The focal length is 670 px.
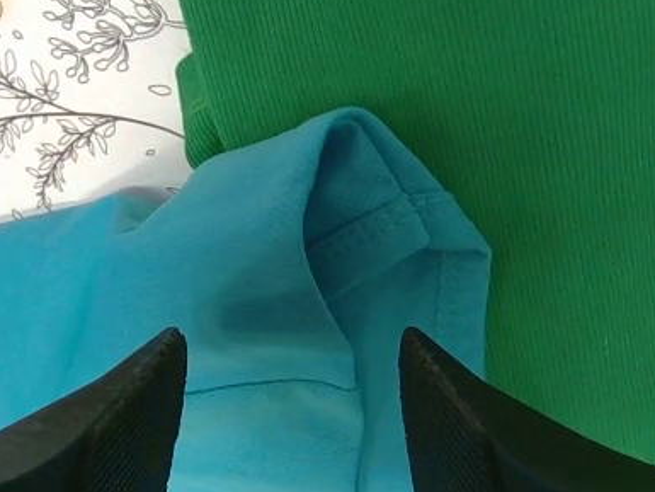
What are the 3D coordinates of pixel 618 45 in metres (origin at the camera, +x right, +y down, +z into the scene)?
(0.064, -0.044, 0.151)

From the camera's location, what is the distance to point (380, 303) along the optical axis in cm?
17.5

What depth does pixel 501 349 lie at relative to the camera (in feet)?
0.59

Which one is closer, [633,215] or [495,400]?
[495,400]

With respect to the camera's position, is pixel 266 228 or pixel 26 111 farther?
pixel 26 111

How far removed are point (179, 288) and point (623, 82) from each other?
0.12m

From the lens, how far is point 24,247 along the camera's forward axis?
8.38 inches

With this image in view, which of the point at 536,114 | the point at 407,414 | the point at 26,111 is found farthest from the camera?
the point at 26,111

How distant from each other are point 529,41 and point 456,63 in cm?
1.7

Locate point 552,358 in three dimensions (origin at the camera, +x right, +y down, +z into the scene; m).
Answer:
(0.059, 0.029, 0.177)

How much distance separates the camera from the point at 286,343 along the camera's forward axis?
0.17 m

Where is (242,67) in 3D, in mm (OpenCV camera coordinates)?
(-21, -44, 163)

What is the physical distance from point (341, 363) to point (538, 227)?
0.195 feet

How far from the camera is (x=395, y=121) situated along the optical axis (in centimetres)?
16.3

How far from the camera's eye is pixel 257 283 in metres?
0.16

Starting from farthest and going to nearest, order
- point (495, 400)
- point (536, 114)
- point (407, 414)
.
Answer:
point (536, 114) > point (407, 414) > point (495, 400)

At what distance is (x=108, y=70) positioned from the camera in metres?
0.20

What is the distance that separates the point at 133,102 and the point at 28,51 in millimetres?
37

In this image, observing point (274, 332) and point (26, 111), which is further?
point (26, 111)

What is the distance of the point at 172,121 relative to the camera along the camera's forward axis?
198mm

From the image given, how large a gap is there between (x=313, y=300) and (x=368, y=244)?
0.066ft

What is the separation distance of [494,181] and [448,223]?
0.01 m

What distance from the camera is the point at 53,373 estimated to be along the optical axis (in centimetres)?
21.1
